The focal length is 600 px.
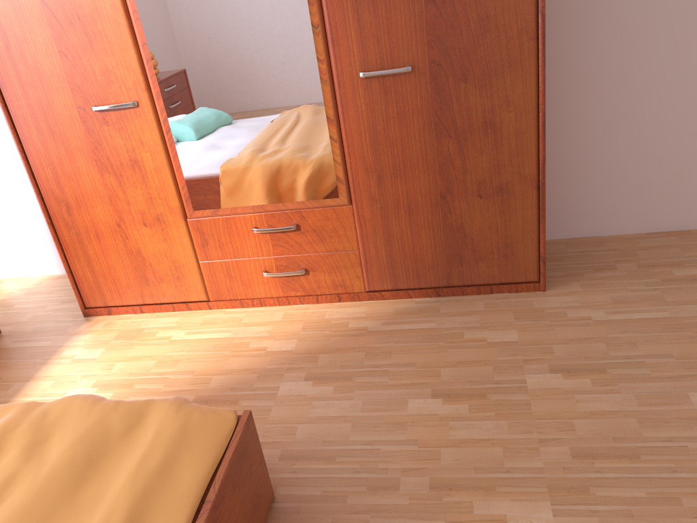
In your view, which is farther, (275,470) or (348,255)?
(348,255)

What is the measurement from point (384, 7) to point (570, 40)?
2.79 feet

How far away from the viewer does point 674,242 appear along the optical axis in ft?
8.40

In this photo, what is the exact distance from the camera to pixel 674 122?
245cm

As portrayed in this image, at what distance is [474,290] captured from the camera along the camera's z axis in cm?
241

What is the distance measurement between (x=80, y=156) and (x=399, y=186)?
1.26 meters

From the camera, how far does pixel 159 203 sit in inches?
95.4

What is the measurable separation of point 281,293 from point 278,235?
0.27 metres

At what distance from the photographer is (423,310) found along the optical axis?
93.2 inches

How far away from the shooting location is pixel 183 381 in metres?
2.17

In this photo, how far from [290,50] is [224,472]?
4.61ft

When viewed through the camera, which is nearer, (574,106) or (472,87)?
(472,87)

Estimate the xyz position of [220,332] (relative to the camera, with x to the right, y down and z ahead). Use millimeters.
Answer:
(-519, 288, 2443)

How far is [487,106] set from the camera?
81.7 inches

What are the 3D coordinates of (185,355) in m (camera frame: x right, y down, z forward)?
(-0.63, 0.36, 2.33)

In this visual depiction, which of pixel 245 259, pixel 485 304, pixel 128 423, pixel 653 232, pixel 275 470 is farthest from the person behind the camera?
pixel 653 232

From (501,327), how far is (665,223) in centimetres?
104

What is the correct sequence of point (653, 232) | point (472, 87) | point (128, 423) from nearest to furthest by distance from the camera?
1. point (128, 423)
2. point (472, 87)
3. point (653, 232)

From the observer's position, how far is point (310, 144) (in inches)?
87.4

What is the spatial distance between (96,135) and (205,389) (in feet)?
3.50

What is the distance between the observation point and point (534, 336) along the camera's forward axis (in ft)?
6.92

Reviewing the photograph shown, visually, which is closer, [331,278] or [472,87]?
[472,87]

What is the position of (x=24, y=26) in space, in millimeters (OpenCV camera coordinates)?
(-1163, -843, 2170)
